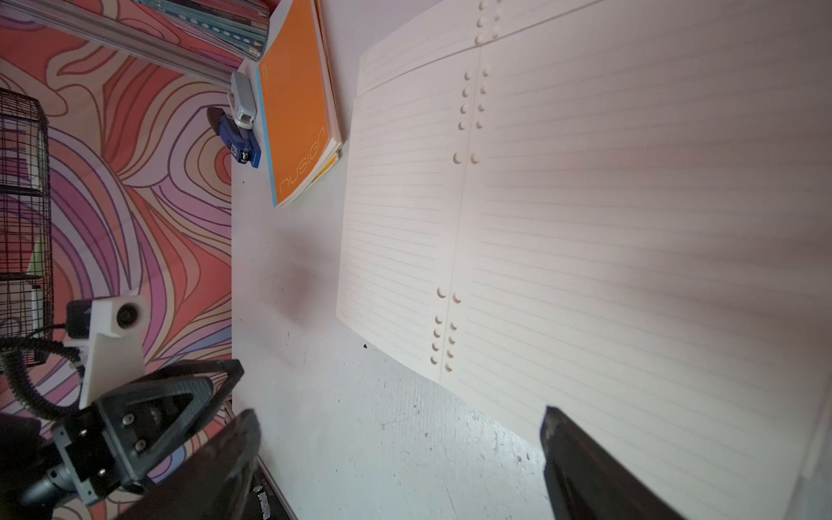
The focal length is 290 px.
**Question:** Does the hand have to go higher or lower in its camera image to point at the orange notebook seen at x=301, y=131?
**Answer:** up

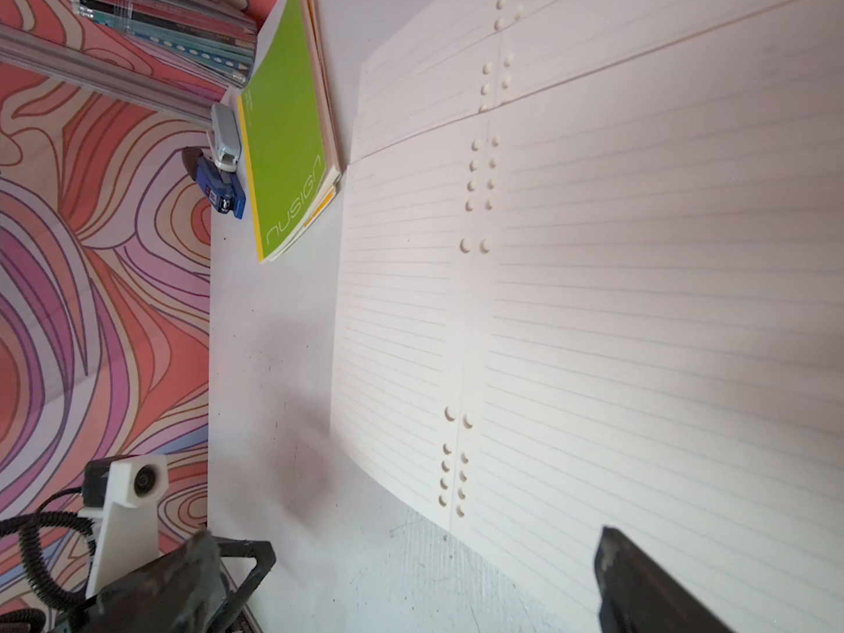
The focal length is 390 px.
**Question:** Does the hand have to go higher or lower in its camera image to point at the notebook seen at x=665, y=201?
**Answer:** up

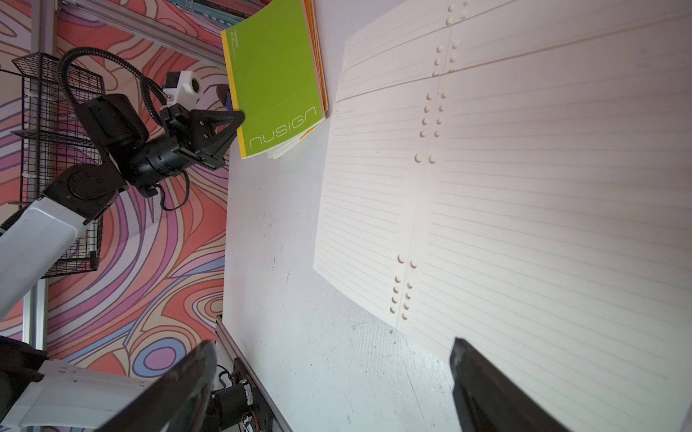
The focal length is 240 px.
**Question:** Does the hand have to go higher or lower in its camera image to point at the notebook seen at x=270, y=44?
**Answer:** up

